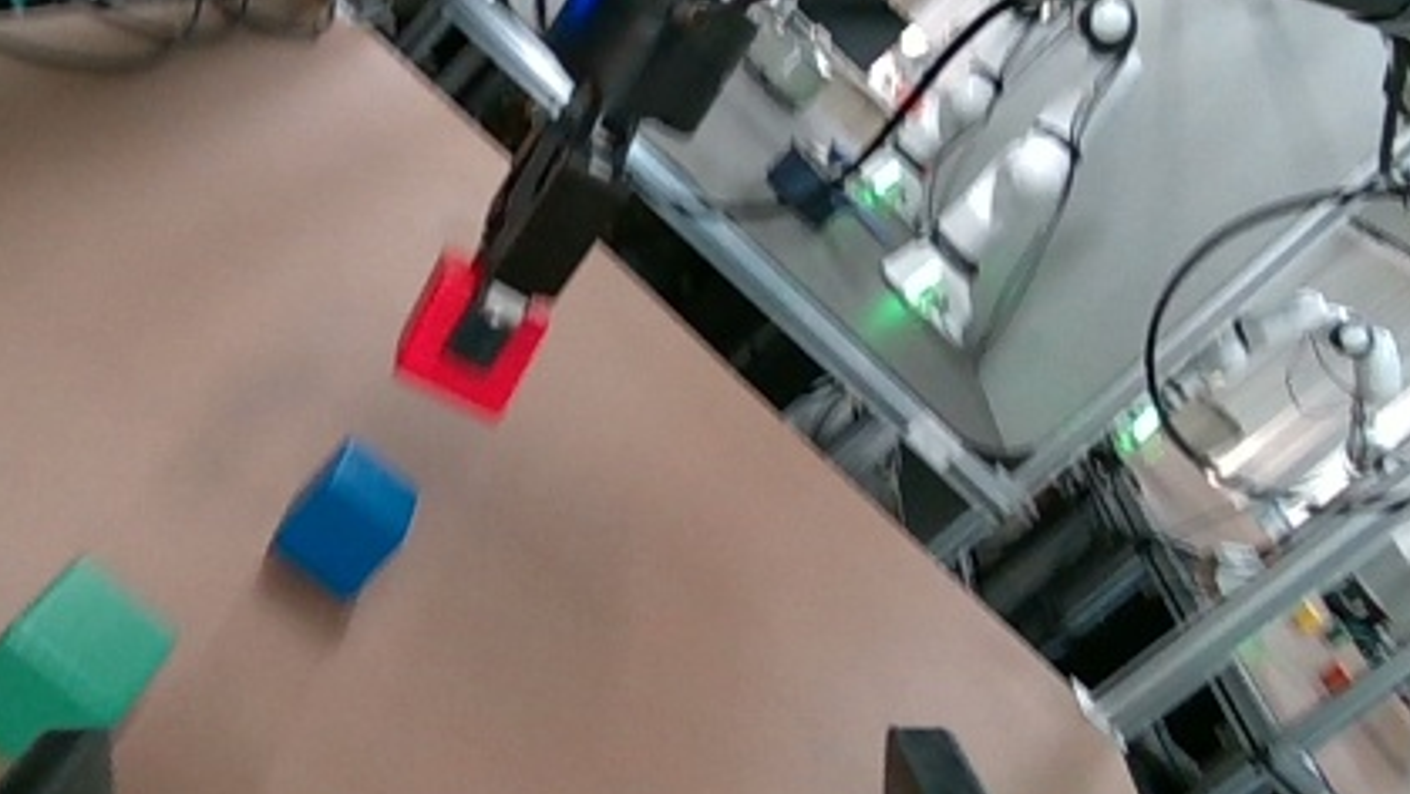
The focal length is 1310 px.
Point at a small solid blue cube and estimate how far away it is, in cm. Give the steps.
Position in the image: (348, 523)
Edge pixels: (306, 573), (392, 468)
Span in the image = sqrt((392 - 306)**2 + (573 - 468)**2) = 136 px
Actual span ~ 6.6 cm
Distance from the camera = focal length * actual span / span in the image = 1310 * 6.6 / 136 = 63.6 cm
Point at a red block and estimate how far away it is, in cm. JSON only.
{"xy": [429, 365], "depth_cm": 62.3}
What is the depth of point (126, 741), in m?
0.498
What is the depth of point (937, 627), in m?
1.277
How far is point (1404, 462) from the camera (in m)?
1.232
